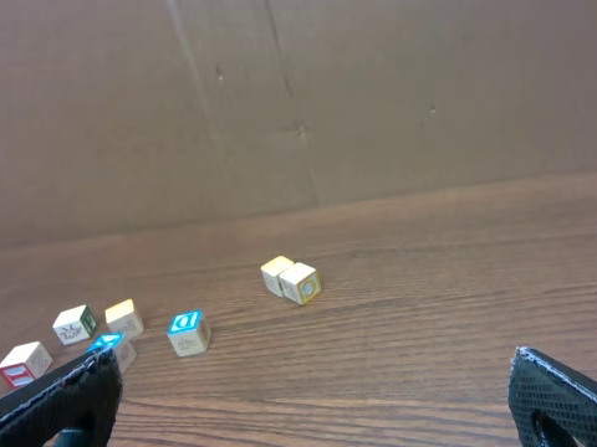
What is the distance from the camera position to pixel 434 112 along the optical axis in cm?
55.1

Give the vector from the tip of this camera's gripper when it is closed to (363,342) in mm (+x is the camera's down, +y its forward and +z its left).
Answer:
(71, 260, -55)

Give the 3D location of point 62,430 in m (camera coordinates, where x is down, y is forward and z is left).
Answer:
(0.040, 0.078, 0.045)

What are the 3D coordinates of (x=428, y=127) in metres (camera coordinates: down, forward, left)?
(-0.136, 0.562, -0.184)

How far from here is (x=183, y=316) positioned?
409 millimetres

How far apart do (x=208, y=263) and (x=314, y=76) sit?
303 mm

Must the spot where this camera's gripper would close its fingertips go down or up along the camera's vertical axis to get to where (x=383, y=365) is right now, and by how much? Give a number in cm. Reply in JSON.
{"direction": "down", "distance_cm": 8.1}

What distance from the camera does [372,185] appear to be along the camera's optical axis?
0.62 metres

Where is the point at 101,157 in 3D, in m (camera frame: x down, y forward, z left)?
(-0.118, 0.724, 0.349)

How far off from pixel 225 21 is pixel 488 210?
43.6cm

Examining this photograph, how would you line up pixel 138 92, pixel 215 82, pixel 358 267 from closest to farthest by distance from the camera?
pixel 358 267 < pixel 215 82 < pixel 138 92

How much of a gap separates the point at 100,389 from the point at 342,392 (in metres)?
0.26

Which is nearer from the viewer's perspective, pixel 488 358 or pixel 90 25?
pixel 488 358

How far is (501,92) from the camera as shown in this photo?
519 mm

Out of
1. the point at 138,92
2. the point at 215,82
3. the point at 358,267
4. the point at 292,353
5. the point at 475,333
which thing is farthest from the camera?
the point at 138,92

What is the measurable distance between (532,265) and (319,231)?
275mm

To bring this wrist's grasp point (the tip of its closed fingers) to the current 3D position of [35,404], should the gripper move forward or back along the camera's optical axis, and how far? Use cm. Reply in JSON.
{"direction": "back", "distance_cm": 2.6}

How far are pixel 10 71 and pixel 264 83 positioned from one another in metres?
0.45

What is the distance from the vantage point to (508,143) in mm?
546

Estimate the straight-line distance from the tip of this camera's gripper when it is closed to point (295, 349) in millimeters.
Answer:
287

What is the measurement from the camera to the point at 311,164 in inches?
24.76

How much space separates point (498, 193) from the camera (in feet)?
1.76

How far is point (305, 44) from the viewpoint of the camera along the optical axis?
0.55m

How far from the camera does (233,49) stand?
57.7cm

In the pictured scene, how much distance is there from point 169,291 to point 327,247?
8.33 inches

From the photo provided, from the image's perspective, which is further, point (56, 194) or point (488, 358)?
point (56, 194)
